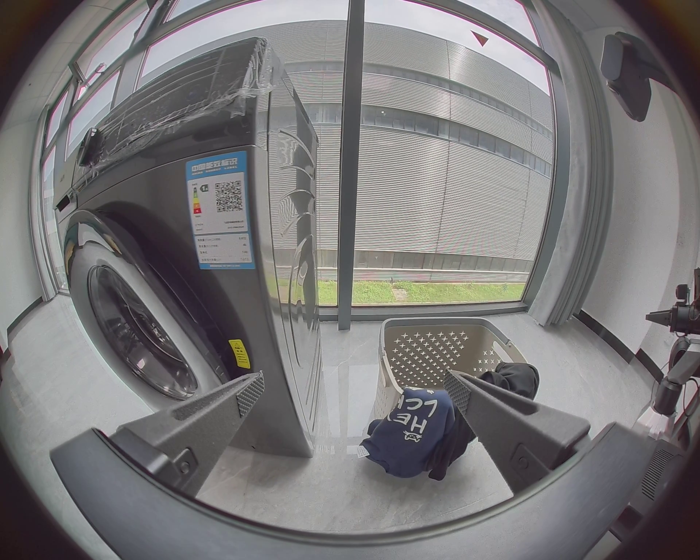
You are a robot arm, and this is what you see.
Question: Pixel (328, 264) is it farther from camera than pixel (284, 373)? Yes or no?
Answer: Yes

Question: How far off is pixel (455, 414) from whoever took this picture?
Answer: 29.8 cm

Question: the depth at pixel (498, 337)?
Answer: 47.0 cm

Question: How much distance separates the camera from pixel (423, 214)?
Answer: 95.0 cm

Question: What is the Euclidean distance between pixel (284, 373) and pixel (455, 414)?
Answer: 33.8 cm

Question: What's the z-distance of pixel (483, 327) from the camera?
Answer: 52.5 cm

